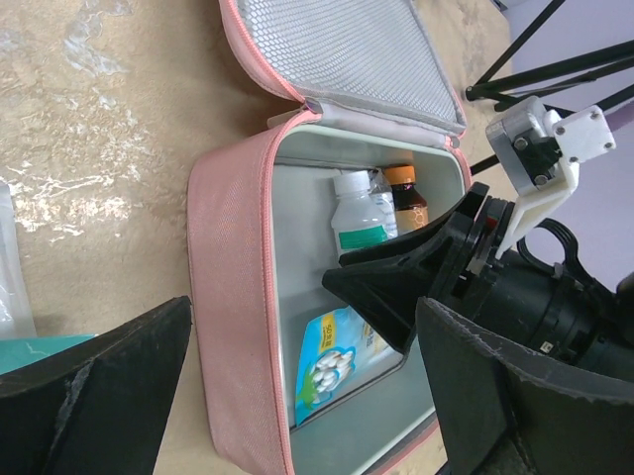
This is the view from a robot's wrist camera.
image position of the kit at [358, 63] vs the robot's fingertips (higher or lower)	higher
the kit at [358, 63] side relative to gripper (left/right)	right
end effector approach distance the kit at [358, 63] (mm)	184
